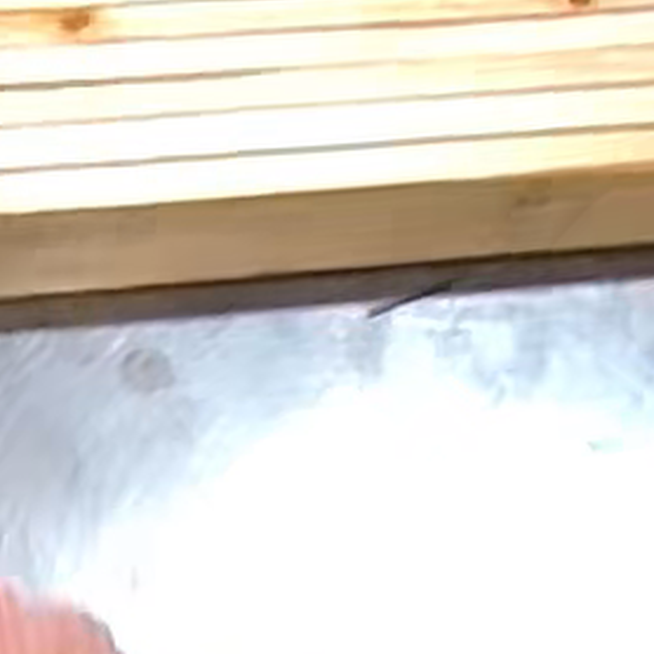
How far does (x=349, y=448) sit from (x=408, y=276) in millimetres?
68

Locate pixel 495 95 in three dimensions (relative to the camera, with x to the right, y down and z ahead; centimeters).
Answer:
(5.5, -7.6, 50.2)

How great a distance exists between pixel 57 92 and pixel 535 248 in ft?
0.567

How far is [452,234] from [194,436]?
0.362 ft

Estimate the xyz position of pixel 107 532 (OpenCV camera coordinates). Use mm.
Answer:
(-69, 65, 492)

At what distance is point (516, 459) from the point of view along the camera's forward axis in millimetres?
517

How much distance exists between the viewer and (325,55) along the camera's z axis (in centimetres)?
50.7

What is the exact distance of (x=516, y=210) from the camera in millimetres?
513

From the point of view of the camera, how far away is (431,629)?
49.1cm

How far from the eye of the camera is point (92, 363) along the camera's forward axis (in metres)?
0.516

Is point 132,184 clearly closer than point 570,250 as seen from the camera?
Yes

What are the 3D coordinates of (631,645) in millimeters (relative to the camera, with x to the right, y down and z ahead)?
(95, 99, 489)

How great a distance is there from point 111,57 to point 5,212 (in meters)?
0.065

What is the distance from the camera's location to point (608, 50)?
51.5 centimetres

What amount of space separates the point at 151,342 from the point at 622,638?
180 mm

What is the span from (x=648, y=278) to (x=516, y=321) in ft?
0.167

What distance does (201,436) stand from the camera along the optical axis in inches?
20.06

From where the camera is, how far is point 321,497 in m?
0.506

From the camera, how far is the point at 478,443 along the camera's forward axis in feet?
1.703
